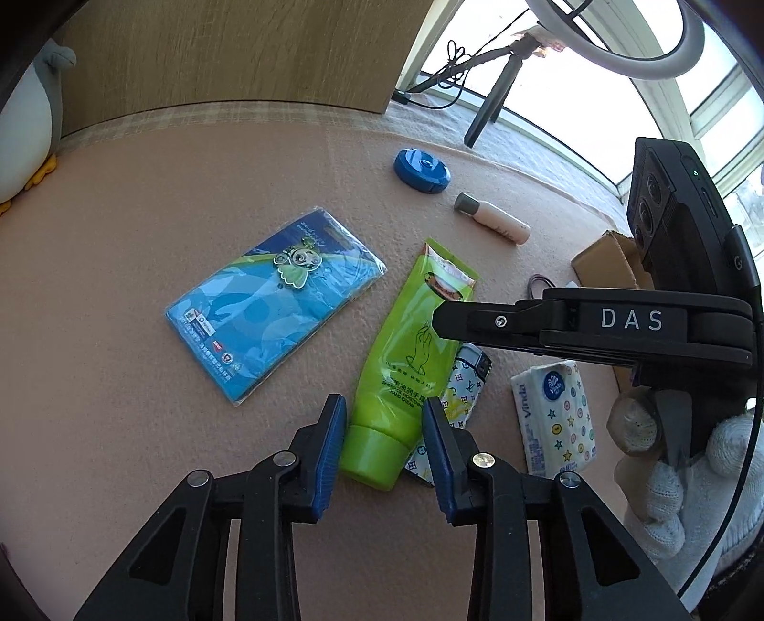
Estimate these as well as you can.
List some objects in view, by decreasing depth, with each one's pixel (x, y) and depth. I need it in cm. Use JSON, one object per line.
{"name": "small pink bottle", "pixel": [486, 213], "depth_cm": 22.4}
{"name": "blue round container", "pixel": [419, 169], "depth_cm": 21.5}
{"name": "patterned lighter", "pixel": [471, 367], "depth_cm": 15.9}
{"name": "tissue pack", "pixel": [553, 415], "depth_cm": 14.8}
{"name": "green charm", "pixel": [294, 264], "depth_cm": 14.6}
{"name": "blue plastic packet", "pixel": [240, 323], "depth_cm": 12.6}

